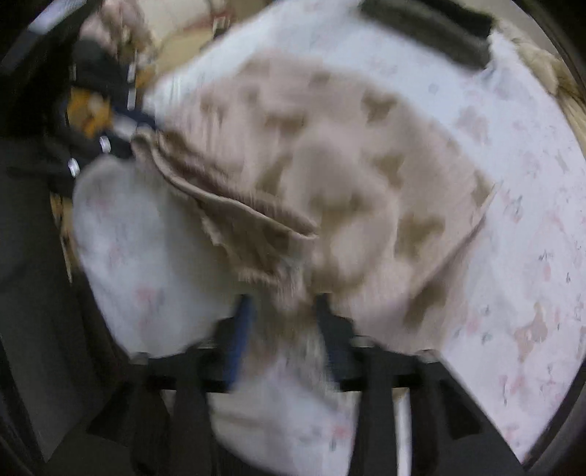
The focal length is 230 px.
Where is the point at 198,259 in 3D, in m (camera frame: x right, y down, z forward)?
(-0.072, 0.014, 0.183)

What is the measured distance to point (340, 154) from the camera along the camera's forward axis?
17.6 centimetres

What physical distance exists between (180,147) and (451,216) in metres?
0.235

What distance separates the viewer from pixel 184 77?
27.5 cm

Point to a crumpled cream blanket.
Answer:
(549, 73)

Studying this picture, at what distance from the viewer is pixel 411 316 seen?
0.148 meters

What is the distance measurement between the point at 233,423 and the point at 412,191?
247 mm

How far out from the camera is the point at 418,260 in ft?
0.495

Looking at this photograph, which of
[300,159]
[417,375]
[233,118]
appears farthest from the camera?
[233,118]

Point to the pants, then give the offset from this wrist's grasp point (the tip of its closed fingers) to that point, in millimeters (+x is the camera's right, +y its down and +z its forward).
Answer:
(348,164), offset (52, -101, 43)

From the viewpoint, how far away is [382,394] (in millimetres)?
53

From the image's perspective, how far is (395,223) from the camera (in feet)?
0.521

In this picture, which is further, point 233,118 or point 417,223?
point 233,118

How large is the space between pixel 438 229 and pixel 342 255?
0.283 feet

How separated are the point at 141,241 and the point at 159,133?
4.18 inches

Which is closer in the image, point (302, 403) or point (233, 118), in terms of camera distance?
point (302, 403)

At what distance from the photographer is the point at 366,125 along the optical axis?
19.7cm

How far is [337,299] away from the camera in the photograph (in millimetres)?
150

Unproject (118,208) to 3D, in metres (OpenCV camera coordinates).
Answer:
(-0.186, -0.039, 0.202)
